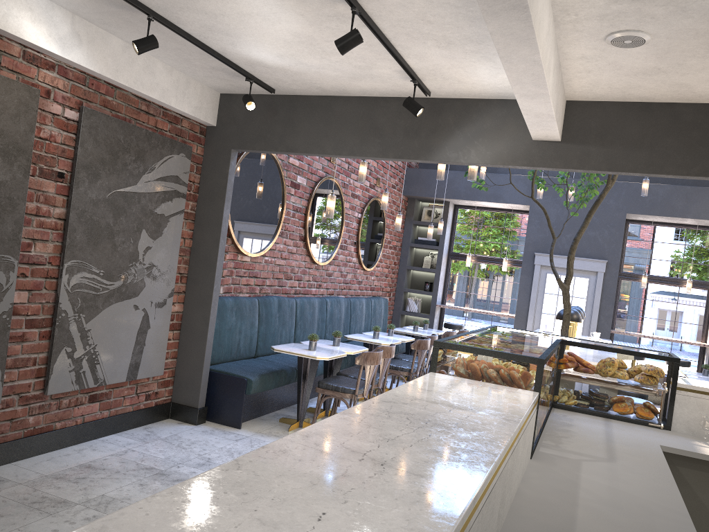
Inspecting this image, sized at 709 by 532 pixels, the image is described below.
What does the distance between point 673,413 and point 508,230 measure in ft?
25.0

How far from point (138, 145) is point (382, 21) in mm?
2294

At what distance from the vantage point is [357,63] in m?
4.26

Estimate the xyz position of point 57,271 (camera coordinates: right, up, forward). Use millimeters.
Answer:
(-2067, 4, 4277)

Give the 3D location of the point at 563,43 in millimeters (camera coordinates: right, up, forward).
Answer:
(1183, 1287, 3469)

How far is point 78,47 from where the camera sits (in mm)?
4087

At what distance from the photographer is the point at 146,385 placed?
5.29m

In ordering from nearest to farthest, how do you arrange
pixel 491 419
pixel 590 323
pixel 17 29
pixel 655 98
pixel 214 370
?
pixel 491 419 → pixel 17 29 → pixel 655 98 → pixel 214 370 → pixel 590 323

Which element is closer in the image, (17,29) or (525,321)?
(17,29)

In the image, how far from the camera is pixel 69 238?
4283 mm

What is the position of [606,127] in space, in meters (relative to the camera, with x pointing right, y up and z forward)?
(1.79, 1.02, 4.36)

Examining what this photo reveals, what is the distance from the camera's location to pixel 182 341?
5619 millimetres

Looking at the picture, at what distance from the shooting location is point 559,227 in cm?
1013

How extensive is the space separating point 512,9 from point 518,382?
158 cm

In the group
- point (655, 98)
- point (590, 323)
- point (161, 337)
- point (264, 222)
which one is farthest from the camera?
point (590, 323)

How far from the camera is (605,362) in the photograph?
3933 mm

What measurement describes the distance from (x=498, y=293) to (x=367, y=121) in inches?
270

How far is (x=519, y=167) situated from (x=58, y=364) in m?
3.65

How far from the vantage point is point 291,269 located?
752 cm

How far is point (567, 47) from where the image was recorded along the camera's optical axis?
351 centimetres

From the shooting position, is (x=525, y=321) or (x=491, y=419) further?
(x=525, y=321)

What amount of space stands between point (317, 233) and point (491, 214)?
4.49 meters

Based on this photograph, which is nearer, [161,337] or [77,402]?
[77,402]
